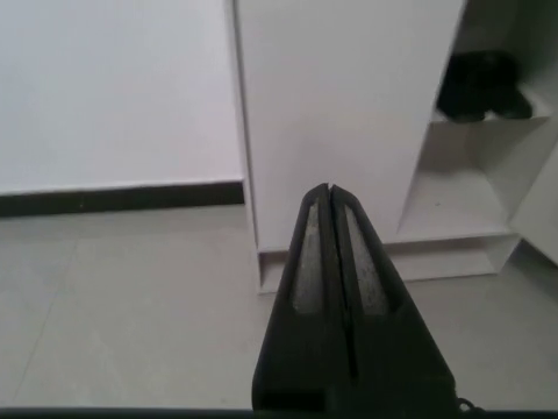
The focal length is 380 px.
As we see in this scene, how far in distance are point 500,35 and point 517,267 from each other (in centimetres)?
45.8

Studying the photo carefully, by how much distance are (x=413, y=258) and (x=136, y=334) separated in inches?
21.22

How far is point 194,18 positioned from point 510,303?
2.512 ft

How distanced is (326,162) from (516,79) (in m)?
0.368

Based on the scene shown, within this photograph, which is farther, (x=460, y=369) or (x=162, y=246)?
(x=162, y=246)

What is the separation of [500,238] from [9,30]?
917mm

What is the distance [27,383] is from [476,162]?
0.913m

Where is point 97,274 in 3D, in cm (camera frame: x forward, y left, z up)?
(77.3, 35.8, -12.8)

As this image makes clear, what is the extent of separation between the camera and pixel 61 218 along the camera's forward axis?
2.854ft

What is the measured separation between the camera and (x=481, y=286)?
742mm

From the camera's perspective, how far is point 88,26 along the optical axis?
2.042ft

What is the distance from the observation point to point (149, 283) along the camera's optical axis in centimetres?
75.5

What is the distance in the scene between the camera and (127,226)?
0.853 metres

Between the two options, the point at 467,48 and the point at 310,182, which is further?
the point at 467,48

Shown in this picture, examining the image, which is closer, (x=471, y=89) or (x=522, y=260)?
(x=471, y=89)

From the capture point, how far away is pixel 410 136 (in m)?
0.496

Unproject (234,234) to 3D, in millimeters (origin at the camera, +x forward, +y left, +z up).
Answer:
(833, 96, -54)

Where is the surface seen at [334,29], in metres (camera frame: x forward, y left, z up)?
(0.388, -0.056, 0.182)

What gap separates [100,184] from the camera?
0.832 meters

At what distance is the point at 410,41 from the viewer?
40.7 centimetres

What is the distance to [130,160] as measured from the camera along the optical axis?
798mm
